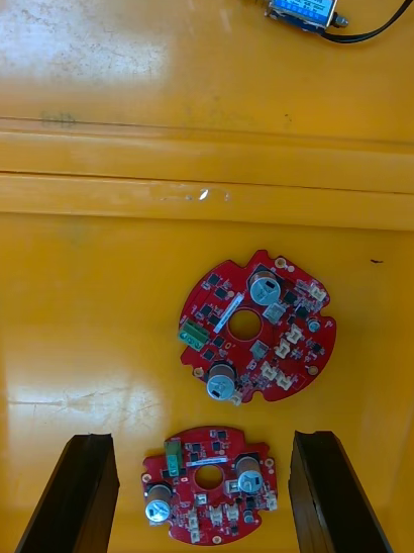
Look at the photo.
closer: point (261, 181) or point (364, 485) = point (261, 181)
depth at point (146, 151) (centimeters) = 14.8
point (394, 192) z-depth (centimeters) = 15.7
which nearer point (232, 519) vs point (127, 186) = point (127, 186)
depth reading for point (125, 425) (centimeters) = 26.7
